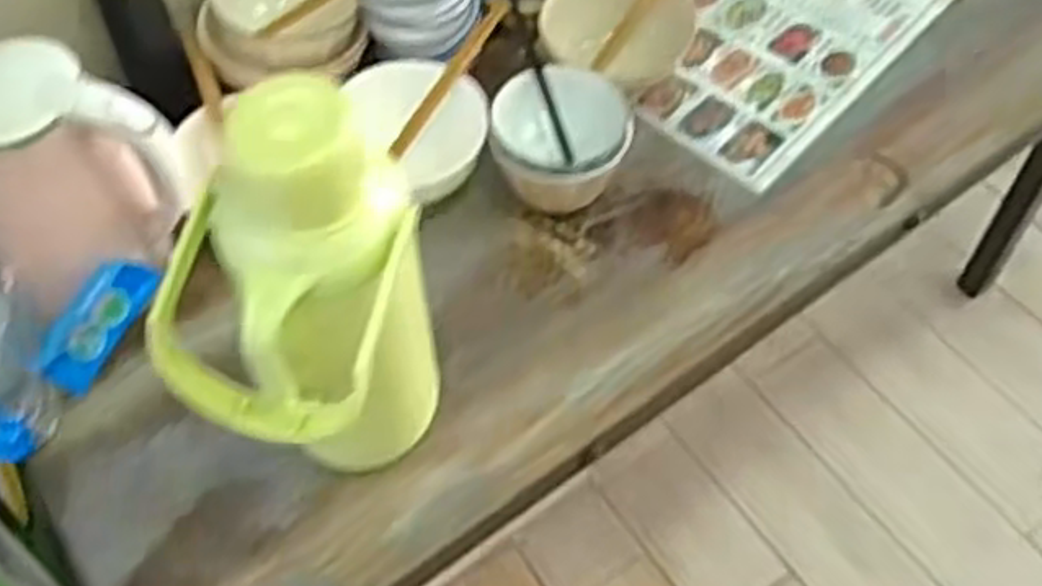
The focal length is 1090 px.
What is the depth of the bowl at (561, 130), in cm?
104.0
